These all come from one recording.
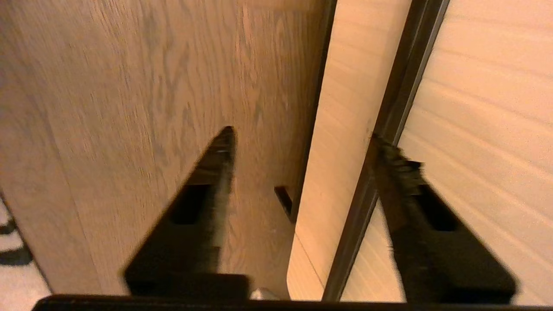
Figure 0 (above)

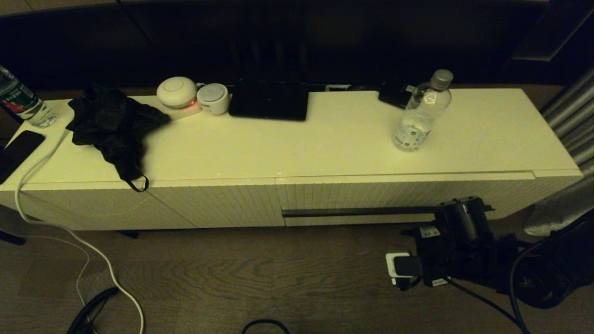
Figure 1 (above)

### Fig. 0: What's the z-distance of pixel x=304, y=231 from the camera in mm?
466 millimeters

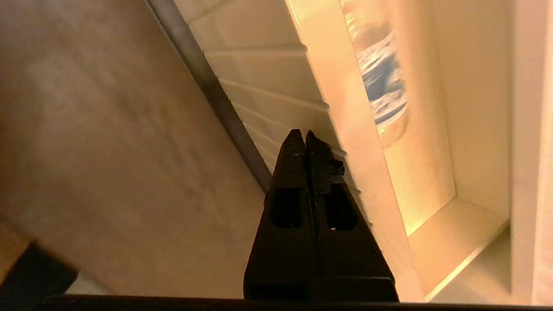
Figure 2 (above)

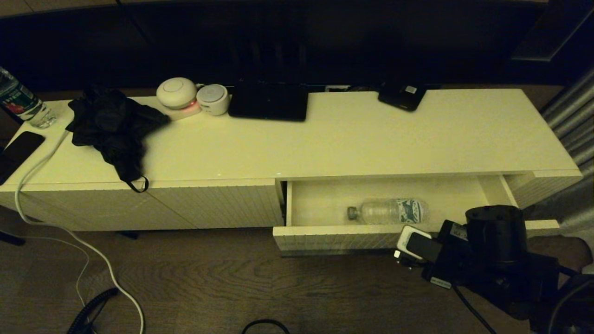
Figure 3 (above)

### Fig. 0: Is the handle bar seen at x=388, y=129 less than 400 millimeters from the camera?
yes

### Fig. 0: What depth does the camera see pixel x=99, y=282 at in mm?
562 millimeters

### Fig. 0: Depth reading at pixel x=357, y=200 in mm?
288 millimeters

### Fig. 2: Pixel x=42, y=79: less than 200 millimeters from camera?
no

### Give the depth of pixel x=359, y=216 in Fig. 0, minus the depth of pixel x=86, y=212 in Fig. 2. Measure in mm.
-167 millimeters

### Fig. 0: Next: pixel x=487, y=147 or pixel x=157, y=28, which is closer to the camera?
pixel x=487, y=147

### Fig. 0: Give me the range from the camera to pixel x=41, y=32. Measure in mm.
335 millimeters

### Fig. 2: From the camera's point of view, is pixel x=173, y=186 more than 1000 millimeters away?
no

